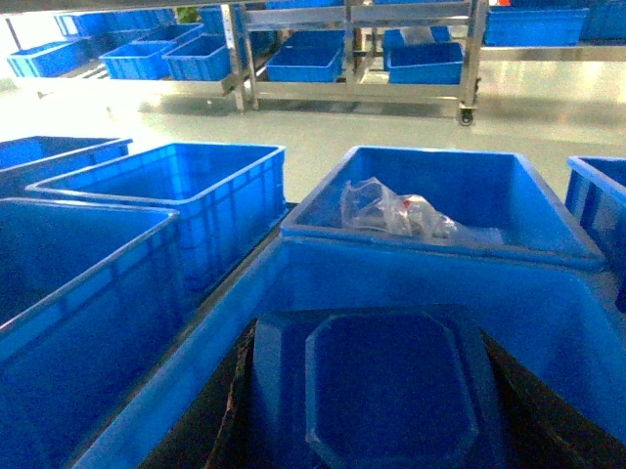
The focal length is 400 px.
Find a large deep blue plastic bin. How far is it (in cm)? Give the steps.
Position in the image: (366, 386)
Edges: (252, 386), (495, 386)
Apparent span = 495 - 252 = 243 px
Real span ≈ 4.2 cm
Depth = focal length · real span / apparent span = 400 · 4.2 / 243 = 6.9 cm
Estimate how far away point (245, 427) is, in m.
0.063
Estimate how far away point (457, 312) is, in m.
0.082
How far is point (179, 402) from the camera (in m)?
0.263
